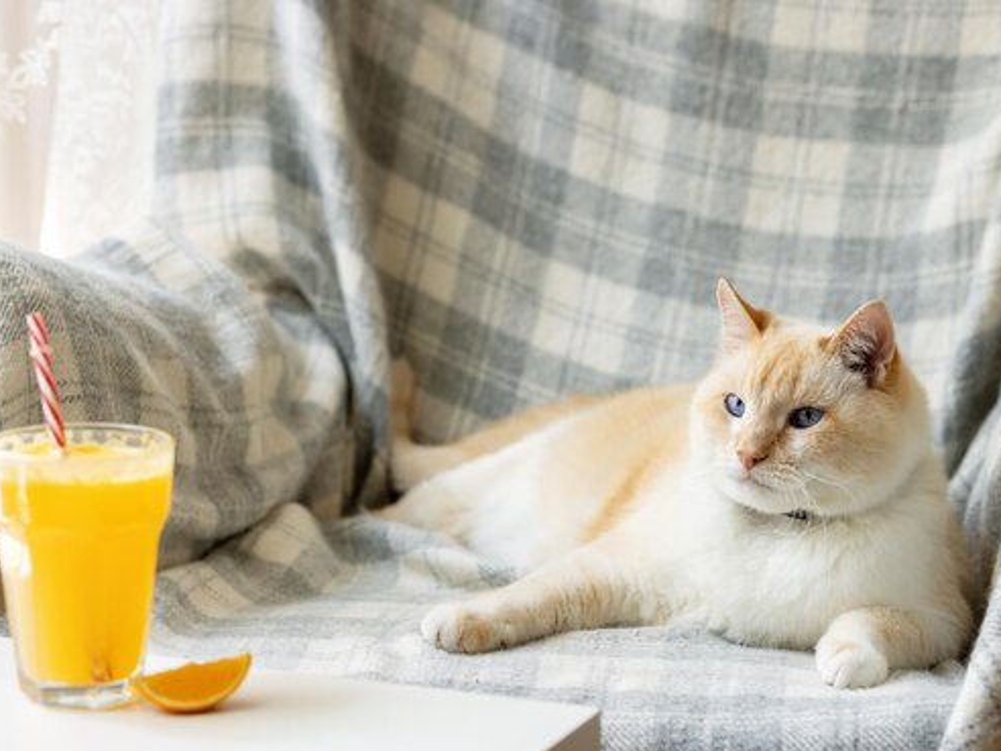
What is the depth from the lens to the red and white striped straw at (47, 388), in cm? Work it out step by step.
Opposite edges: (33, 310), (57, 448)
Physical size across the view ≈ 7.8 cm
Size in pixels = √((57 - 33)² + (448 - 310)²) = 140 px
Focal length ≈ 1630 px
Distance from the camera = focal length · physical size / size in pixels = 1630 · 7.8 / 140 = 90.8 cm
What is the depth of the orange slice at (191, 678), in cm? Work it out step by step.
Opposite edges: (130, 685), (252, 664)
Physical size across the view ≈ 6.9 cm
Size in pixels = √((252 - 130)² + (685 - 664)²) = 124 px
Distance from the camera = focal length · physical size / size in pixels = 1630 · 6.9 / 124 = 90.7 cm
